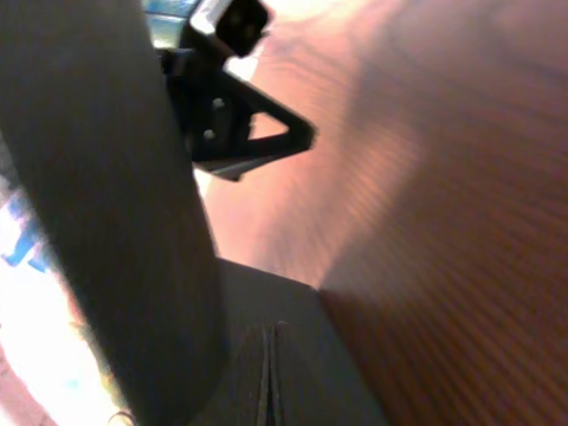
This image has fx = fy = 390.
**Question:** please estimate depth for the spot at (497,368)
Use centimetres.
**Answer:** The spot at (497,368) sits about 15.3 centimetres away.

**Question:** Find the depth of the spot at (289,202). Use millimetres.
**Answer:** Depth: 409 millimetres.

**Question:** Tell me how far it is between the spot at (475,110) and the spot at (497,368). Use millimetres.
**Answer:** Roughly 128 millimetres.

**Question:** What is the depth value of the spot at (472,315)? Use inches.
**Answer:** 6.7 inches or so.

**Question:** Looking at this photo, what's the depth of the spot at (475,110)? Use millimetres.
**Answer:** It's 206 millimetres away.

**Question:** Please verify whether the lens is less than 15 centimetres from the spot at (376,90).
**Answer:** no

